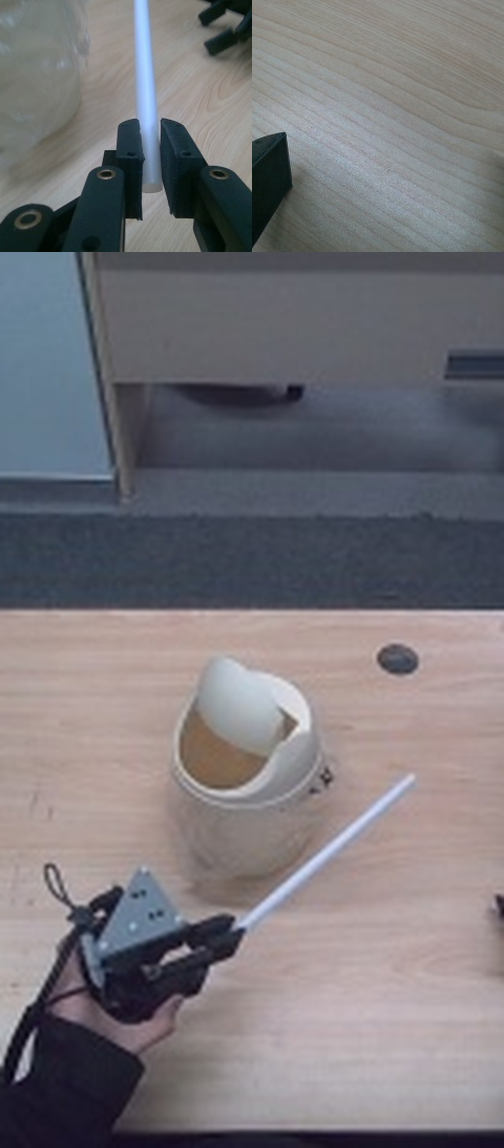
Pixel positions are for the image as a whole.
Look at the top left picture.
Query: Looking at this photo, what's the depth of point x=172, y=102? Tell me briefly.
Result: Somewhere near 26 centimetres.
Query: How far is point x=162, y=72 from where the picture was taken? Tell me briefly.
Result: It's roughly 30 centimetres from the lens.
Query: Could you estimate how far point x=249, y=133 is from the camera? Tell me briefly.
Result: The camera is 24 centimetres from point x=249, y=133.
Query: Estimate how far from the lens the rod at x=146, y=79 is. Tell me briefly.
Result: Roughly 13 centimetres from the viewpoint.
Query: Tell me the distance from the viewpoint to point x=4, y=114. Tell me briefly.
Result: About 16 centimetres from the camera.
